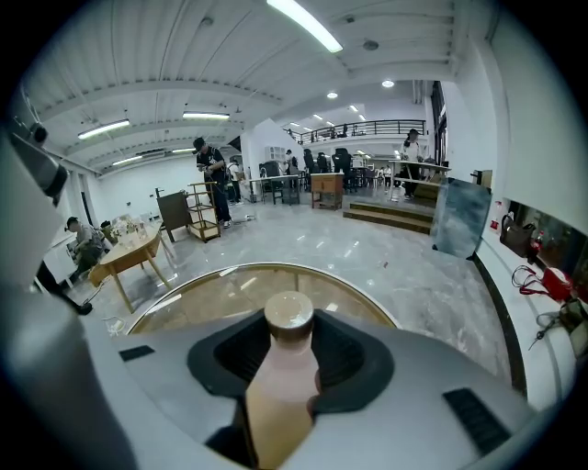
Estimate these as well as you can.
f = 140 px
the depth at point <278, 240>?
1: 3.36 m
2: 1.67 m
3: 6.75 m
4: 0.83 m
-> 2
What is the range offset of point <182, 221> behind point <196, 307>?
1: 1.55 m
2: 2.98 m
-> 1
depth from camera for point <282, 139>
1: 1.12 m
2: 9.46 m
3: 2.28 m
4: 4.65 m
-> 4
Tell me if point <364, 272> is farther away than point <295, 240>.
1: No
2: Yes
-> 1
Tell me how far into the scene point <189, 142> sits, measured from the camera.
1: 7.52 m
2: 1.95 m
3: 3.83 m
-> 3
Next, the distance between point <364, 272> and point <278, 240>.
1: 1.51 m
2: 1.02 m
-> 2
